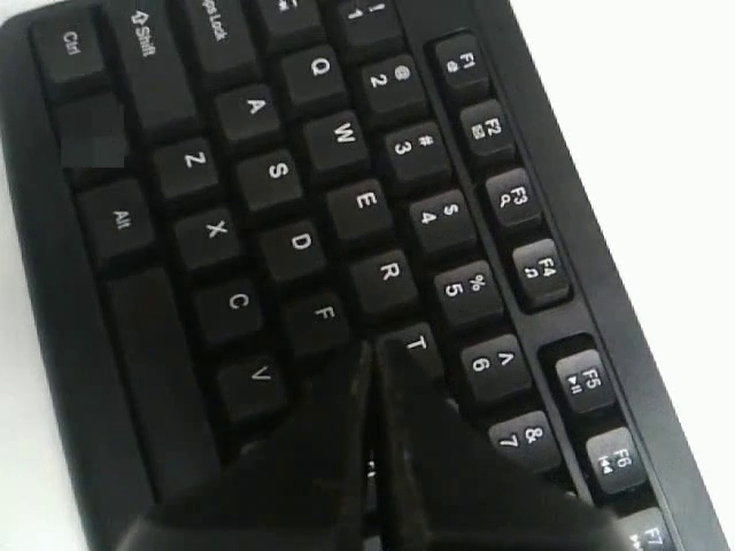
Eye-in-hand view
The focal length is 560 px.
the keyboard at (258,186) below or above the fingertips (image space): above
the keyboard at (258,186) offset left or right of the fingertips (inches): 1.1 to the left
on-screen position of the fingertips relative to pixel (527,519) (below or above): above
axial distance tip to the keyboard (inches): 1.5
